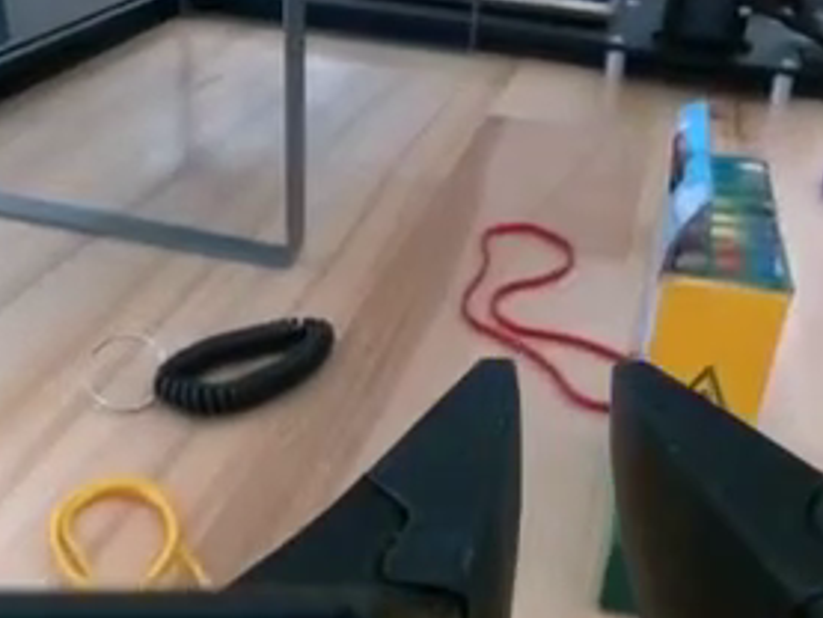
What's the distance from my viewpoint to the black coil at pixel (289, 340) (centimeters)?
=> 32.5 cm
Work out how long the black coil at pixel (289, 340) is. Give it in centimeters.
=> 5.7 cm
